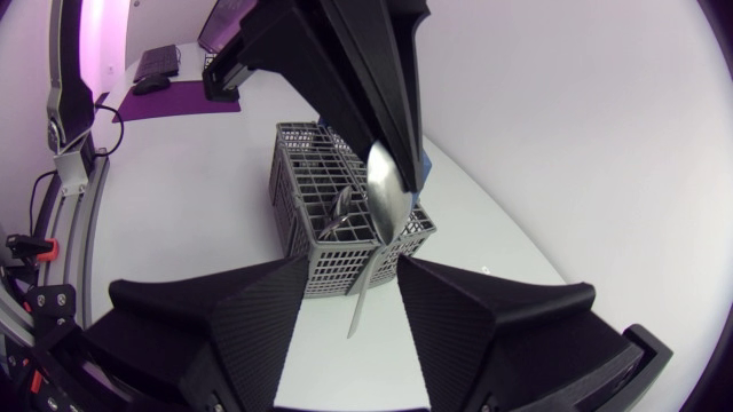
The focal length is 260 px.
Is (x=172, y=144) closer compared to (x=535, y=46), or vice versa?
(x=172, y=144)

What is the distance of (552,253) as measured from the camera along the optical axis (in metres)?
0.52

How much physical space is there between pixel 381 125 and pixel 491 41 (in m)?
0.69

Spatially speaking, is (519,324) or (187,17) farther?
(187,17)

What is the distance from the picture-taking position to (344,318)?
0.33 meters

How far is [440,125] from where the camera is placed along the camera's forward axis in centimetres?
73.6

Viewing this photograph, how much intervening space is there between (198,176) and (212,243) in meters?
0.13

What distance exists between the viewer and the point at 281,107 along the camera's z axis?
1.876 ft

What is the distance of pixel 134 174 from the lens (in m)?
0.33

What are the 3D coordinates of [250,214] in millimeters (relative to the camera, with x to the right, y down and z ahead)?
(-158, 33, 368)

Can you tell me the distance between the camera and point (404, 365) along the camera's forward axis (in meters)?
0.25

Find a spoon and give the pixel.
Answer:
(387, 188)

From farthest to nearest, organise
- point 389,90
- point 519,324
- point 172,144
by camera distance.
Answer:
point 172,144 → point 389,90 → point 519,324

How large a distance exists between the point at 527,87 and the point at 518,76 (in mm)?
39

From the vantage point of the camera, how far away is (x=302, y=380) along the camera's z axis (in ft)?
0.73

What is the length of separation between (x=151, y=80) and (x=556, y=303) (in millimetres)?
754

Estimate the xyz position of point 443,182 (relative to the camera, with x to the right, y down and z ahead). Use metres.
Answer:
(0.215, -0.025, 0.612)

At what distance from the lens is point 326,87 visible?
98 millimetres
